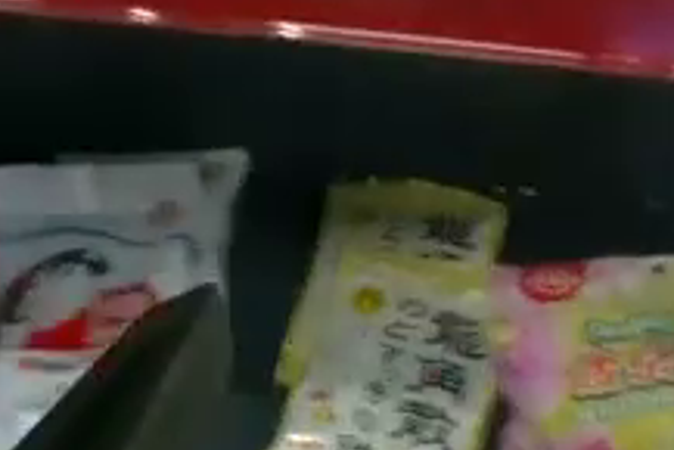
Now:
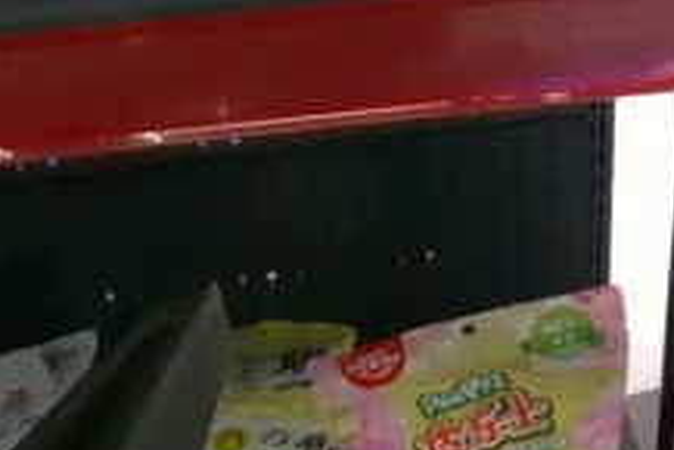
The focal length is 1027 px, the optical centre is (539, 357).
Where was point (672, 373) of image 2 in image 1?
out of view
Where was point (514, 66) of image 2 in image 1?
out of view
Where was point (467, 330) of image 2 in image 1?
[656, 269]
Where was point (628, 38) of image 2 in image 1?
out of view
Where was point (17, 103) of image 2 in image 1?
out of view
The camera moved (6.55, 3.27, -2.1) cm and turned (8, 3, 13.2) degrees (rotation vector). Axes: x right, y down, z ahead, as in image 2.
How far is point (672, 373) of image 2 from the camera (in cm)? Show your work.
Match in image 1: out of view, so can't triangulate
Depth ≈ 117.9 cm
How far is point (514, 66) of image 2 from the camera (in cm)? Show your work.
Match in image 1: out of view, so can't triangulate
Depth ≈ 33.9 cm
